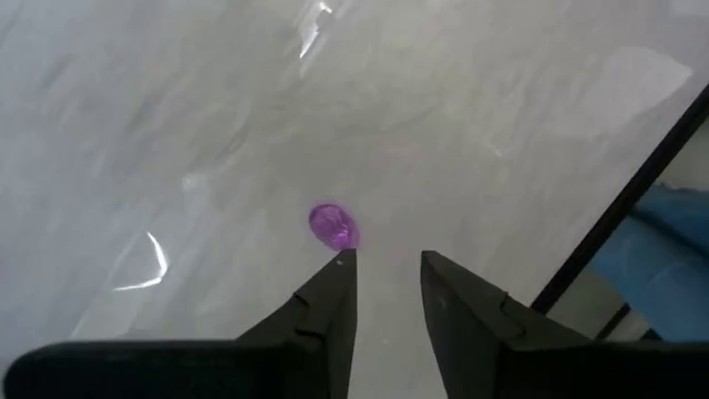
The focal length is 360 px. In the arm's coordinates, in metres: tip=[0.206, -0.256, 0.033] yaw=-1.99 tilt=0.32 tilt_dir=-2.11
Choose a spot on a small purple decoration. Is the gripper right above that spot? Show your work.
Small purple decoration: at (334, 226)
Where the gripper would land: (353, 218)
Error right in the image ≈ -0.008 m
Error up in the image ≈ -0.002 m
Image right, in the arm's axes = (cos(yaw), sin(yaw)) = (cos(-1.99), sin(-1.99)) = (-0.407, -0.913)
Image up, in the arm's axes = (-sin(yaw), cos(yaw)) = (0.913, -0.407)
Move = error right × image right + error up × image up = -0.008 × (-0.407, -0.913) + (-0.002) × (0.913, -0.407) = (0.001, 0.008) m
Target = tip + move = (0.206, -0.256) + (0.001, 0.008) = (0.207, -0.248) m
Length of the move = √(0.001² + 0.008²) = 0.008 m
Lined up (within 0.02 m)? 0.008 < 0.02, so yes
